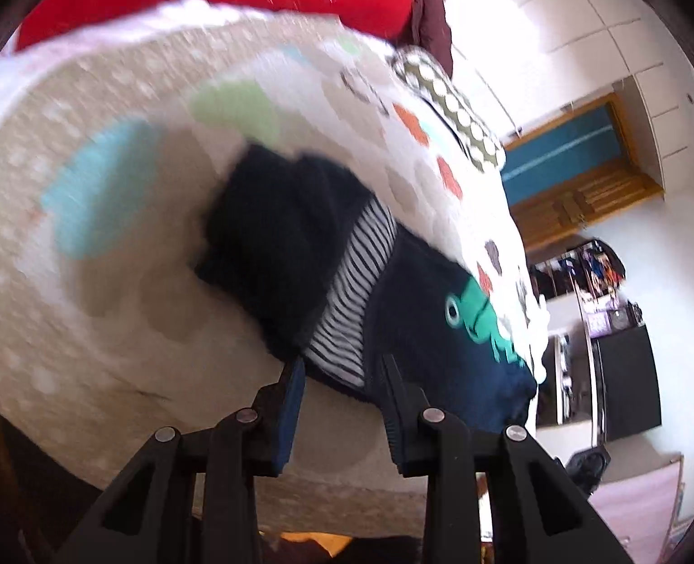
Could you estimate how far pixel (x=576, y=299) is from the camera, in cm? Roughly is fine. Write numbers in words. One hundred thirty-five centimetres.
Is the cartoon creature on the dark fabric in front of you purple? No, it's green.
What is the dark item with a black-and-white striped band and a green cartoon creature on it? A piece of clothing
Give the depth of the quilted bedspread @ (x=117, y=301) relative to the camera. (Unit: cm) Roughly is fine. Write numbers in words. Ten centimetres.
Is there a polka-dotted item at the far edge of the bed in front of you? Yes, there is.
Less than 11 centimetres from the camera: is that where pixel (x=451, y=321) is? No.
